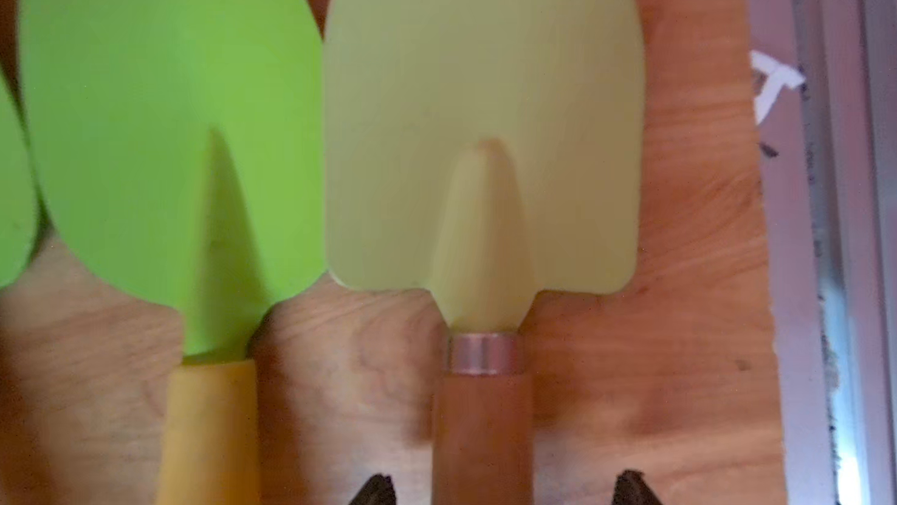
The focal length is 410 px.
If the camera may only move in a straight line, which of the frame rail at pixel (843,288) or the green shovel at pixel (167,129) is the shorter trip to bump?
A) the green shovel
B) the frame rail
A
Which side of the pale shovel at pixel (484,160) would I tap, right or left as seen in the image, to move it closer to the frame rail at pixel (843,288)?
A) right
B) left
B
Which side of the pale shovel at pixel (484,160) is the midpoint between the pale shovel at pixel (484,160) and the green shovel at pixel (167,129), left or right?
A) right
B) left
B
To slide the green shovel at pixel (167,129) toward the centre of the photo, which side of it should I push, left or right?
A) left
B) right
A
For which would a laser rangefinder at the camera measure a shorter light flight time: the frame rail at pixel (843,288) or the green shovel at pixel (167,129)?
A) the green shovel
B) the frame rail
A
